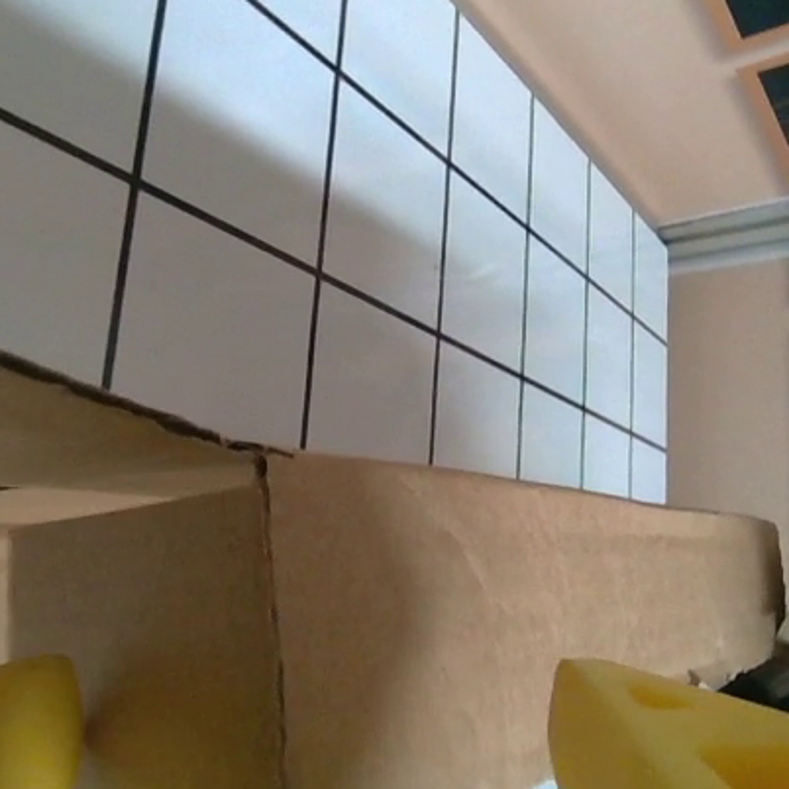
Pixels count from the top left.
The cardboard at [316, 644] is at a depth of 84 mm.
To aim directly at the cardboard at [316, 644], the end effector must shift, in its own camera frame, up.
